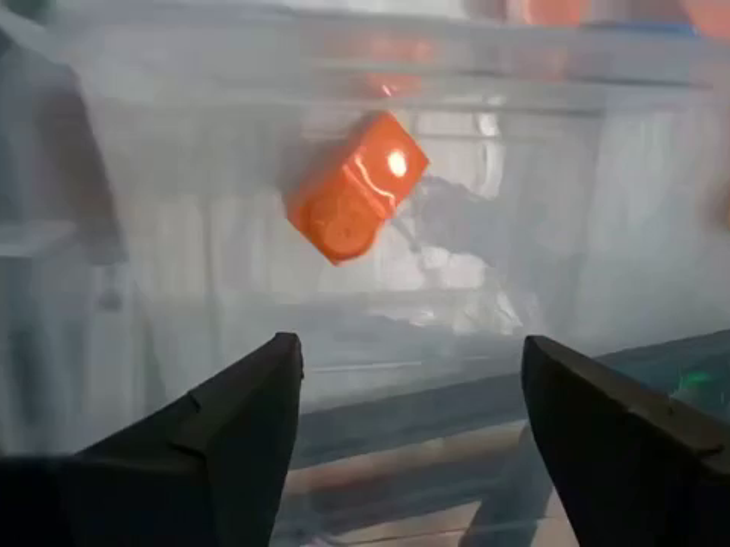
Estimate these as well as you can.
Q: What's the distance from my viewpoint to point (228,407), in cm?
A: 6.8
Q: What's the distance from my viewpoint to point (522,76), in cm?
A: 24.3
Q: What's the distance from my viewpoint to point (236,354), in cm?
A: 26.5
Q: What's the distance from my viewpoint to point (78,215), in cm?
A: 23.0
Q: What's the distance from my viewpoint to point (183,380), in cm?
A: 26.5
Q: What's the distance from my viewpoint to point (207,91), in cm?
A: 22.6
